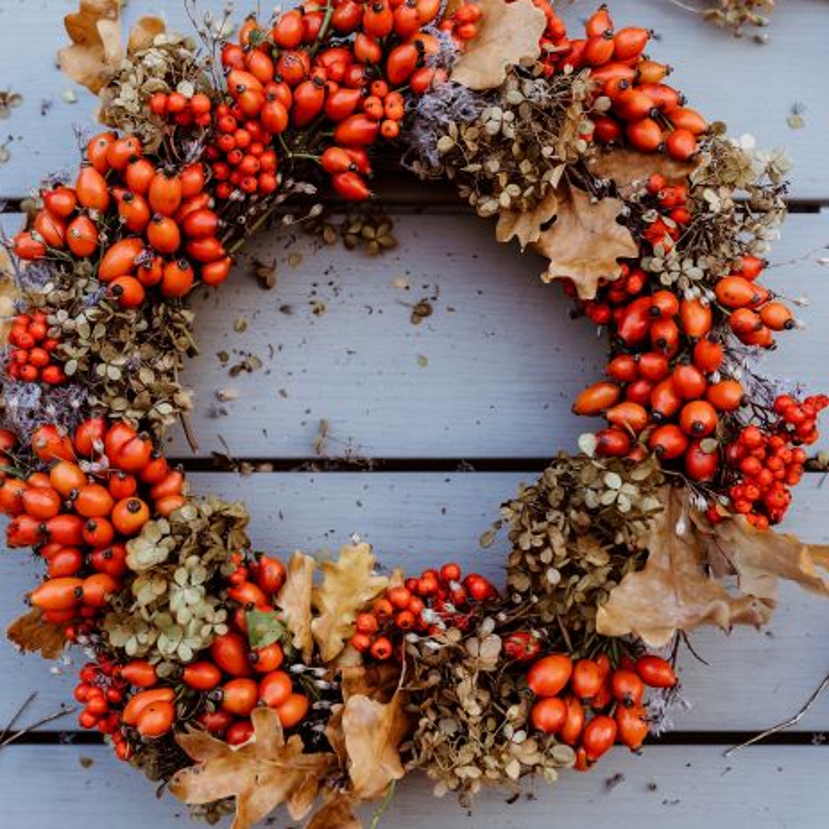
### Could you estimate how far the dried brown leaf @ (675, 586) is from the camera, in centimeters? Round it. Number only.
69

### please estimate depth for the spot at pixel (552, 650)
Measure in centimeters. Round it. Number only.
70

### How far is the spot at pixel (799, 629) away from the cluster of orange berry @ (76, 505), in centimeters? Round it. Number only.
35

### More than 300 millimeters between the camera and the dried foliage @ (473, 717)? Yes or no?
Yes.

